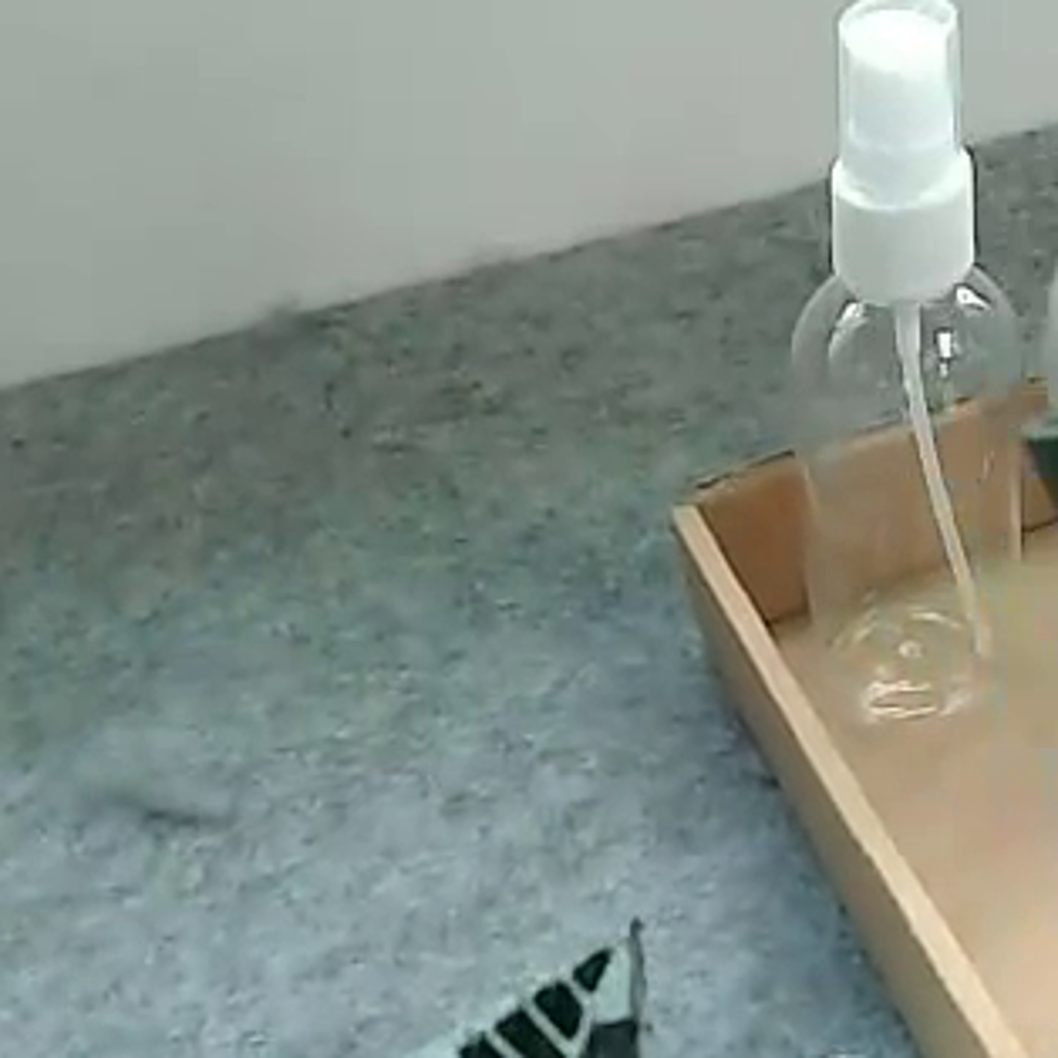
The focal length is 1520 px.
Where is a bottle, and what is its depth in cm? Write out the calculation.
Pixel: (904, 352)
Edge pixels: (793, 355), (1019, 355)
Size in pixels = 1019 − 793 = 226 px
Real size ≈ 3.8 cm
Depth = focal length × real size ÷ size in pixels = 1520 × 3.8 ÷ 226 = 25.6 cm
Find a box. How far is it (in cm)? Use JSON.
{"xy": [988, 857], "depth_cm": 29.0}
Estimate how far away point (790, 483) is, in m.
0.306
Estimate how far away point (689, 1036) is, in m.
0.276
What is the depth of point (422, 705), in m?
0.339
